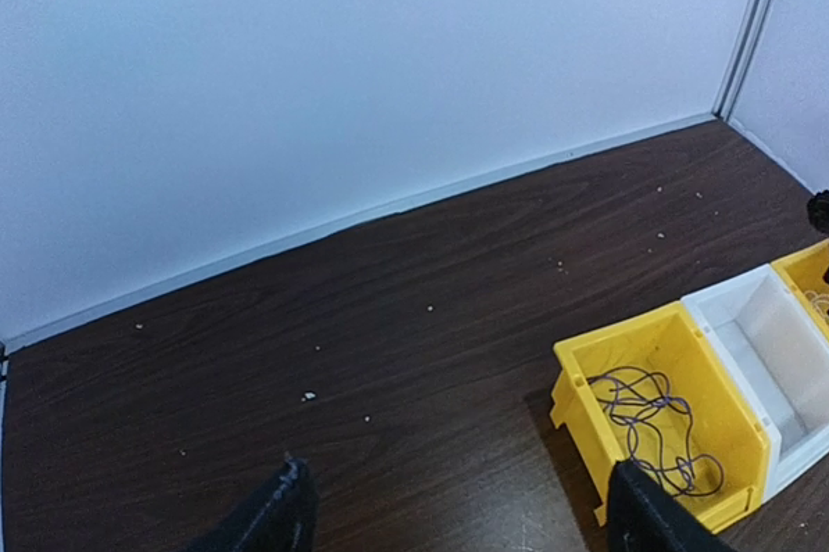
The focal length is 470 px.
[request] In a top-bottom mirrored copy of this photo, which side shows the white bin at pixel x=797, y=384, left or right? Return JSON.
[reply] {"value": "right"}
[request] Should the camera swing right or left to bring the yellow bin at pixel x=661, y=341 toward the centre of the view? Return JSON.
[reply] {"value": "right"}
